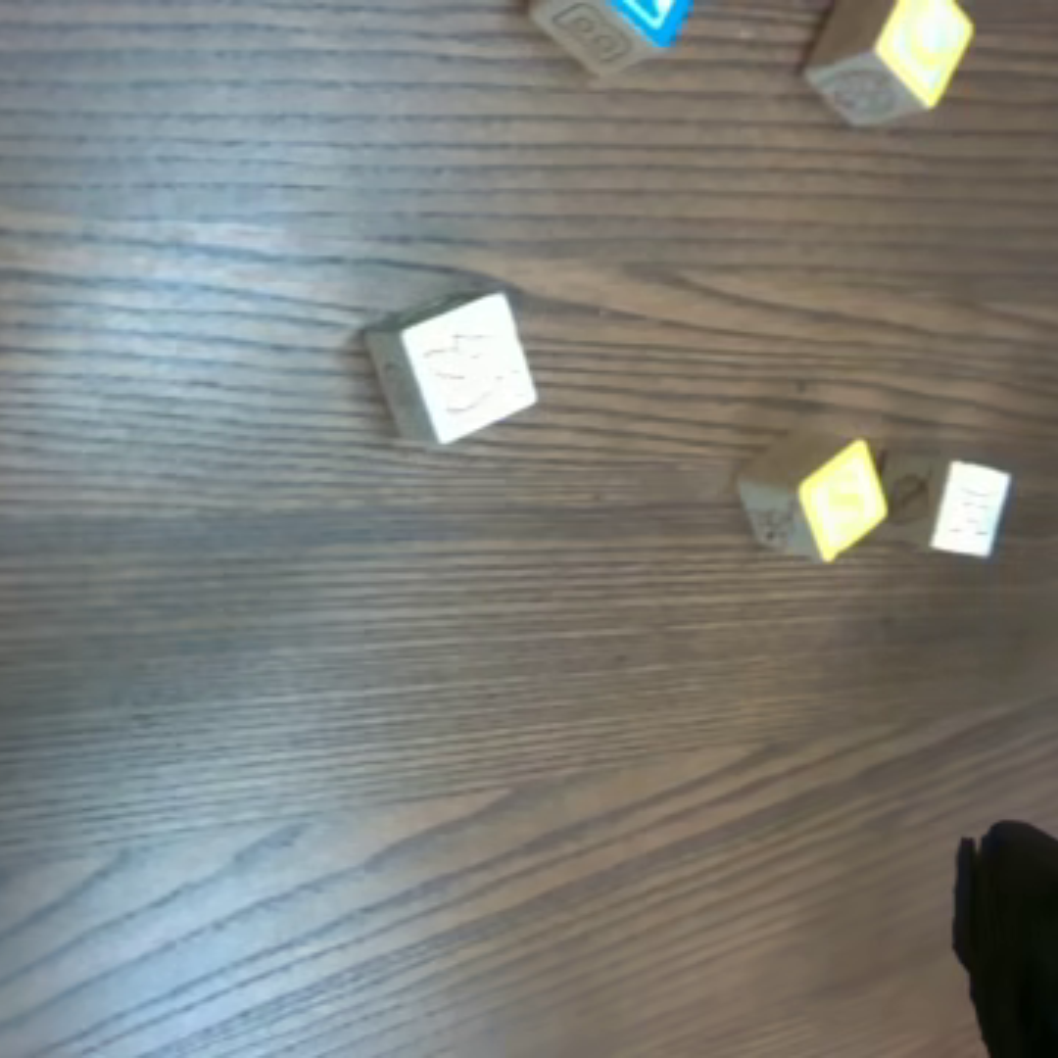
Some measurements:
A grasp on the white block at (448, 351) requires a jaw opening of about 37 mm.
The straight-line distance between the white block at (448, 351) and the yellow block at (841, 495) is 142 mm.
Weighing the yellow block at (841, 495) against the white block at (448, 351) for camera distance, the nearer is the white block.
